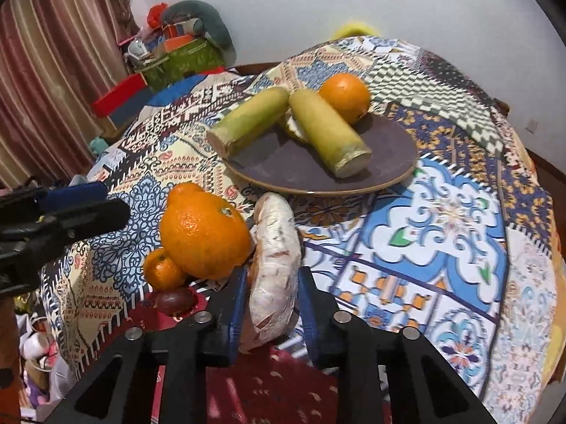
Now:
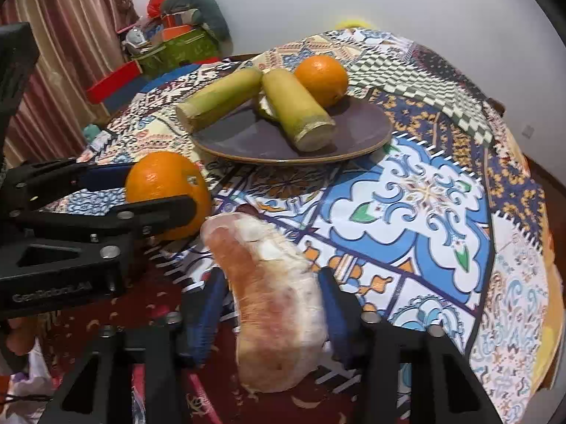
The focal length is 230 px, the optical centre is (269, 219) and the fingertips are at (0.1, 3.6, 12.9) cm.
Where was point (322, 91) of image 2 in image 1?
[348, 111]
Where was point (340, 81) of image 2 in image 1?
[364, 101]
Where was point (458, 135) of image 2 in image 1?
[473, 149]
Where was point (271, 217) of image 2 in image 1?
[316, 245]
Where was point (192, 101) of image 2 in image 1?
[225, 125]
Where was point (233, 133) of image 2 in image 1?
[265, 157]
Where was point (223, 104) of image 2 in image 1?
[255, 128]
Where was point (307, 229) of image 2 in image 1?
[352, 255]
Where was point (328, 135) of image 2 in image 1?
[365, 162]
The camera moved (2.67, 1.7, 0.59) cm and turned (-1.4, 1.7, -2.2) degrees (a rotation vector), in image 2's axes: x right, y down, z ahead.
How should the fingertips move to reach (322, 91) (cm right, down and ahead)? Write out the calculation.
Same point in image 1: (348, 111)
Lens distortion: too large to triangulate
Estimated depth: about 20.7 cm
Right of the camera: about 5.5 cm
Down from the camera: about -13.3 cm
From the fingertips = (right, down, depth) - fingertips = (5.5, -13.3, 20.7) - (0.1, 3.6, 12.9) = (5.4, -16.9, 7.8) cm
Would closing now pinch that exact spot? no
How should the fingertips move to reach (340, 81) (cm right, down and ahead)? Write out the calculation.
Same point in image 1: (364, 101)
Lens distortion: too large to triangulate
Estimated depth: about 20.1 cm
Right of the camera: about 7.4 cm
Down from the camera: about -14.4 cm
From the fingertips = (right, down, depth) - fingertips = (7.4, -14.4, 20.1) - (0.1, 3.6, 12.9) = (7.3, -18.0, 7.2) cm
Would closing now pinch that exact spot? no
